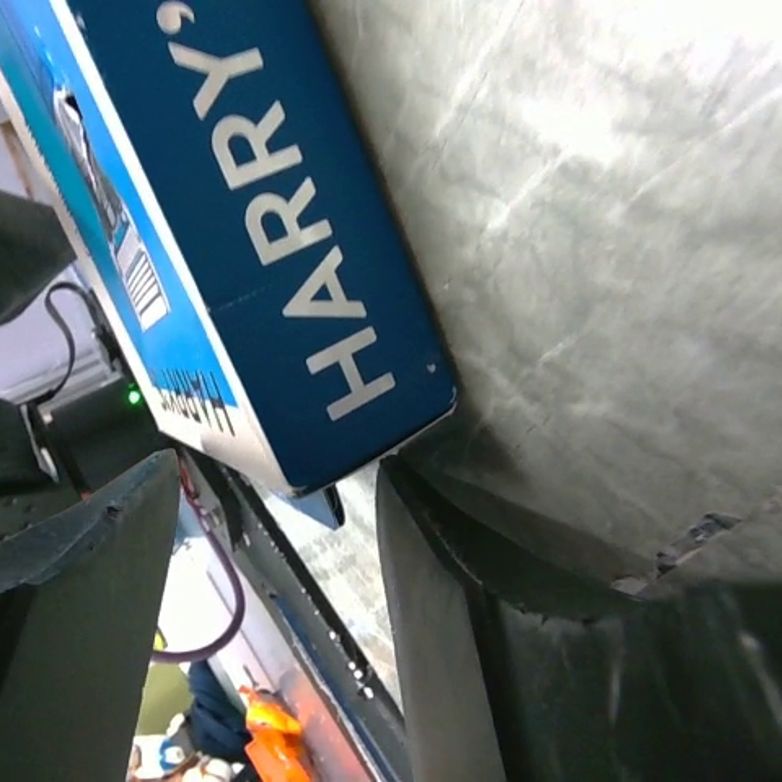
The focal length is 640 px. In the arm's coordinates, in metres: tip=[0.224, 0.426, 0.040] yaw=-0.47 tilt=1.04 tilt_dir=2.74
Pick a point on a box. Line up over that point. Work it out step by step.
Box: at (189, 126)
Spot straight below the gripper: (355, 425)
Error right in the image: about -0.012 m
Error up in the image: about 0.081 m
Image right, in the arm's axes = (cos(yaw), sin(yaw)) = (cos(-0.47), sin(-0.47)) = (0.892, -0.453)
Image up, in the arm's axes = (-sin(yaw), cos(yaw)) = (0.453, 0.892)
Move = error right * image right + error up * image up = -0.012 * (0.892, -0.453) + 0.081 * (0.453, 0.892) = (0.026, 0.078) m
New position = tip + move = (0.224, 0.426) + (0.026, 0.078) = (0.250, 0.504) m
Length of the move = sqrt(0.026^2 + 0.078^2) = 0.082 m
Lined up before the move (within 0.02 m)? 0.082 >= 0.02, so no
